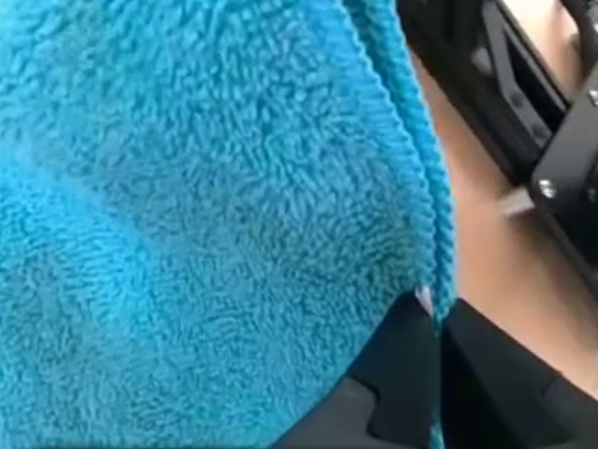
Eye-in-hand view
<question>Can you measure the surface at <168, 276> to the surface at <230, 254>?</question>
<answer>approximately 1.9 centimeters</answer>
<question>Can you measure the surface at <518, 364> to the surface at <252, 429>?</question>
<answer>approximately 9.4 centimeters</answer>
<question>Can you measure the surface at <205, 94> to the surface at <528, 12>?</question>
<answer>approximately 34.9 centimeters</answer>
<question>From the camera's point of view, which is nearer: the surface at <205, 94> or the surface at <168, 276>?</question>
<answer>the surface at <205, 94></answer>
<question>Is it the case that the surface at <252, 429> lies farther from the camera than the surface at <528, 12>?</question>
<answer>nope</answer>
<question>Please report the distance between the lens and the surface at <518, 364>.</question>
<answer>approximately 7.5 centimeters</answer>
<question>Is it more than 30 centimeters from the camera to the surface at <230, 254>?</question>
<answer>nope</answer>
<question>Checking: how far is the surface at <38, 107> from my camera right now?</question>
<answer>approximately 13.8 centimeters</answer>
